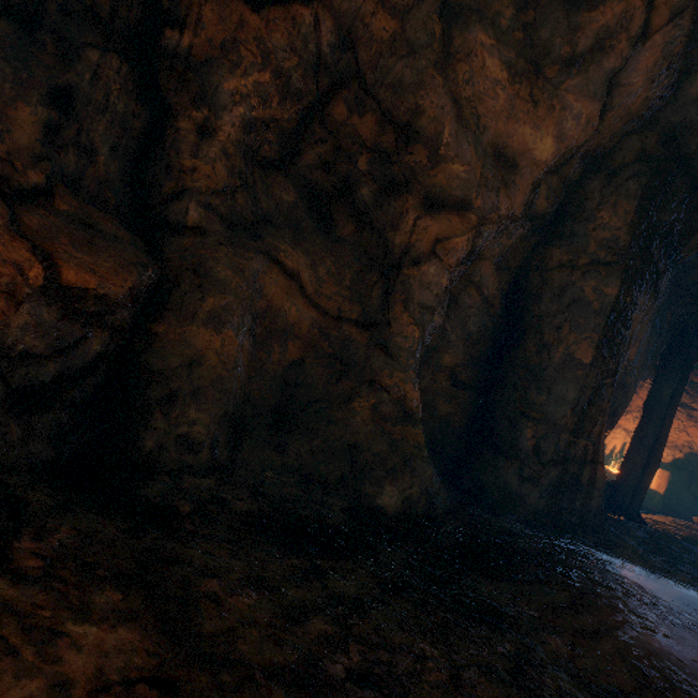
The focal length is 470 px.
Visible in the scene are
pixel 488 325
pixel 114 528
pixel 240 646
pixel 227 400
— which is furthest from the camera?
pixel 488 325

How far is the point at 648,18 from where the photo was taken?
163 inches

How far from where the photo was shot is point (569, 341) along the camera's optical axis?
5.43 meters

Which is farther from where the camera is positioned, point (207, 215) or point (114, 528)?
point (207, 215)

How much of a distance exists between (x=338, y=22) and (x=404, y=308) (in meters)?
2.21

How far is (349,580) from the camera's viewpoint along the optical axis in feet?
7.02

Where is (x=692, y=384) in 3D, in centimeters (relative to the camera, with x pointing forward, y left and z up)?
(1254, -913, -97)

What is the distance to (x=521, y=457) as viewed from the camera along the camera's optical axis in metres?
5.38

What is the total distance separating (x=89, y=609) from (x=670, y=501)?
14.7 meters

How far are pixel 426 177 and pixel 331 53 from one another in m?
1.21

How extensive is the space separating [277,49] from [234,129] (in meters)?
0.64

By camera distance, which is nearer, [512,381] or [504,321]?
[512,381]

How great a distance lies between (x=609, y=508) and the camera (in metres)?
8.66

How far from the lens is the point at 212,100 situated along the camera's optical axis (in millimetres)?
3736

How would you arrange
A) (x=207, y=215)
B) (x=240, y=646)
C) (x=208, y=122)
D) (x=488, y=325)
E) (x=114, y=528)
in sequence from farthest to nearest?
(x=488, y=325) > (x=208, y=122) > (x=207, y=215) > (x=114, y=528) > (x=240, y=646)

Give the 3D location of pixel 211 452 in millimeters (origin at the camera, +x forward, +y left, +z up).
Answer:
(3011, 898, -684)

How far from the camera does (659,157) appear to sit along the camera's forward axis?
17.6 ft

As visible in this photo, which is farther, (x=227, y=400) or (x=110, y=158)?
(x=110, y=158)

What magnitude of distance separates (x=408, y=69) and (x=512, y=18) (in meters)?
1.22

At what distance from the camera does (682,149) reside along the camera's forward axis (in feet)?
17.7

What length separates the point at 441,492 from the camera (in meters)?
4.43

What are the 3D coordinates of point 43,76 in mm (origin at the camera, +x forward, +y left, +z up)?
(3622, 2323, 2054)

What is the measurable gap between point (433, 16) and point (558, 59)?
1269mm
